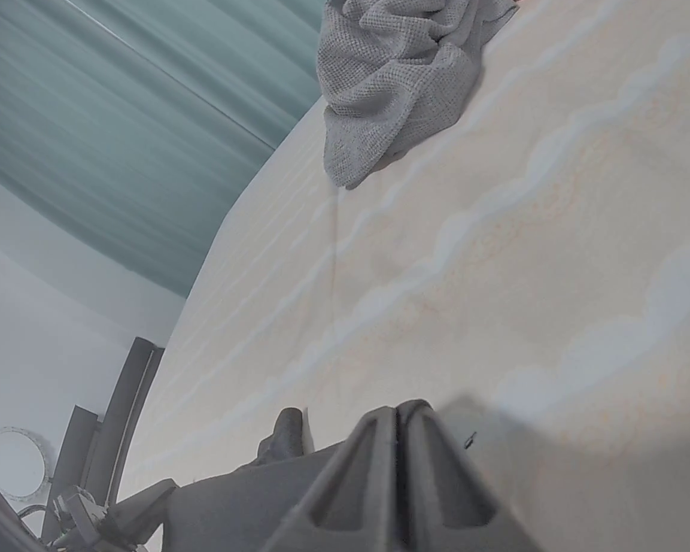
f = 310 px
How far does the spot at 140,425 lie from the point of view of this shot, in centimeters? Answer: The spot at 140,425 sits about 75.9 centimeters away.
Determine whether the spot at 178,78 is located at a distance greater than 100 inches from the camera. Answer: no
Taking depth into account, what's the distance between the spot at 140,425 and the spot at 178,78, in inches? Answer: Roughly 58.3 inches.
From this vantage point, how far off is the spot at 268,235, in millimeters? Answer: It's about 448 millimeters away.
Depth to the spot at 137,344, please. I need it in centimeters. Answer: About 210.0 centimeters from the camera.
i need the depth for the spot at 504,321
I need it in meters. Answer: The depth is 0.096 meters.
